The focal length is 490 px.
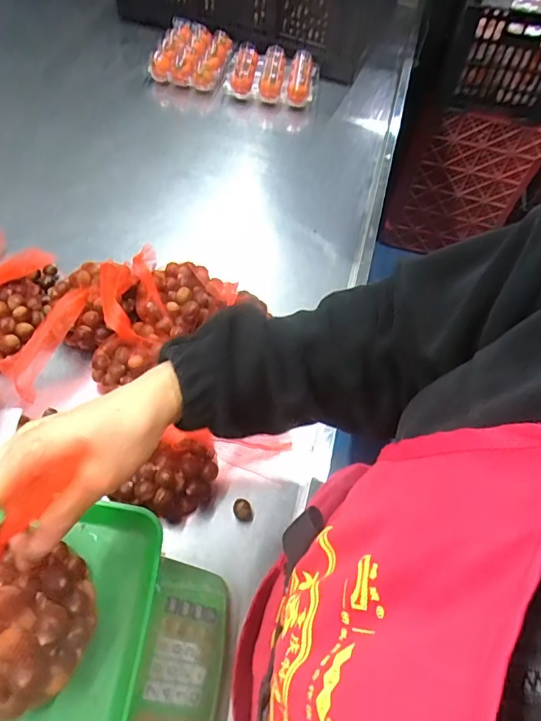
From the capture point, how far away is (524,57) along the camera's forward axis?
1459 millimetres

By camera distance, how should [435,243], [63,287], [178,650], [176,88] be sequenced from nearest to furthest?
[178,650] → [63,287] → [176,88] → [435,243]

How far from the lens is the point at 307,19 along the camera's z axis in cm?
104.0

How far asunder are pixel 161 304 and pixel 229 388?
32.2cm

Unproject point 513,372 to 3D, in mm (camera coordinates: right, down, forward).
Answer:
(109, 5, 220)

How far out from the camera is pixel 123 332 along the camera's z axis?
0.58m

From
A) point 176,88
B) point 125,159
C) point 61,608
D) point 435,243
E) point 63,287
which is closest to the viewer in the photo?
point 61,608

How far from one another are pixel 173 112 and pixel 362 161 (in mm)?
434

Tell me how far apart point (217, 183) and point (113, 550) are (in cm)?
67.0

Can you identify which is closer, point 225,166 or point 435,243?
point 225,166

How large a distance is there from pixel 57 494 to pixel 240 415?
0.13m

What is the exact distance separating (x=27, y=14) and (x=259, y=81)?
751 millimetres

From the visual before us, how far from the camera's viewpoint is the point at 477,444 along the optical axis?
0.21 meters

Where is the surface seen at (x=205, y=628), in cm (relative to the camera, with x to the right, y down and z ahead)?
(-6.3, 26.1, 47.8)

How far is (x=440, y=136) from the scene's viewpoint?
64.84 inches

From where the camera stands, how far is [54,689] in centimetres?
37.3

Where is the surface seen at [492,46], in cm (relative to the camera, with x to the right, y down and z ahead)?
(64.1, -90.6, 141.8)

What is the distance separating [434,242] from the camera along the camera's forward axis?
1968 mm

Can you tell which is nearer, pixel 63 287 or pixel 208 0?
pixel 63 287

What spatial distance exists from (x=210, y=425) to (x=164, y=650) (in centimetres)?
24.4

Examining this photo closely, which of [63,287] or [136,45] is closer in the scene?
[63,287]

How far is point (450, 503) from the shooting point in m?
0.21

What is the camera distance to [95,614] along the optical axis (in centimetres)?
41.4
